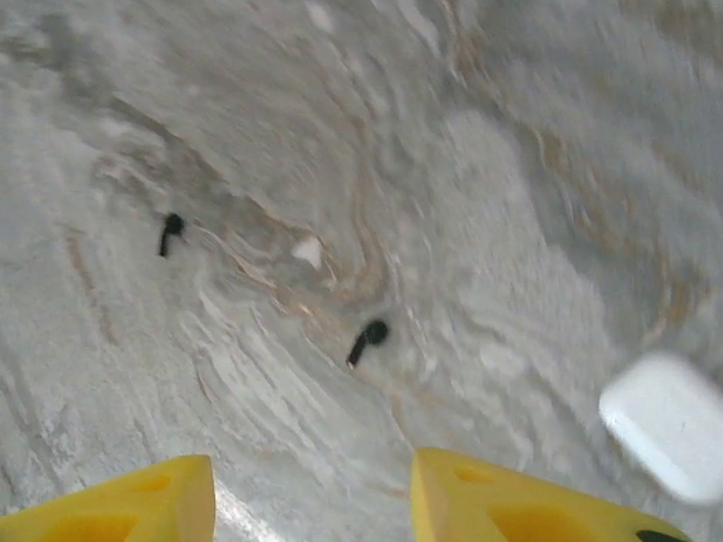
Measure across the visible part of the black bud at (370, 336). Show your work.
Actual size ≈ 3.3 cm
Opposite edges: (345, 362), (385, 322)
Size in pixels = √((385 − 345)² + (362 − 322)²) = 57 px
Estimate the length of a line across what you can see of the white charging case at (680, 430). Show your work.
Actual size ≈ 4.6 cm
Opposite edges: (643, 469), (718, 390)
Size in pixels = √((718 − 643)² + (469 − 390)²) = 109 px
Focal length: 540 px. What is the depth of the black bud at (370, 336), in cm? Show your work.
Depth = focal length × actual size / size in pixels = 540 × 3.3 / 57 = 31.3 cm
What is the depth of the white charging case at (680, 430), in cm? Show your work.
Depth = focal length × actual size / size in pixels = 540 × 4.6 / 109 = 22.8 cm
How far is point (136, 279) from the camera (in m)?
0.398
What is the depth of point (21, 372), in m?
0.425
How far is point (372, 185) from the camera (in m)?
0.336
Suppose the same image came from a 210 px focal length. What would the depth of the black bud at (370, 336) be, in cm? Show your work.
Depth = focal length × actual size / size in pixels = 210 × 3.3 / 57 = 12.2 cm
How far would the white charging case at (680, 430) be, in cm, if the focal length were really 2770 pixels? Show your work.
Depth = focal length × actual size / size in pixels = 2770 × 4.6 / 109 = 116.9 cm
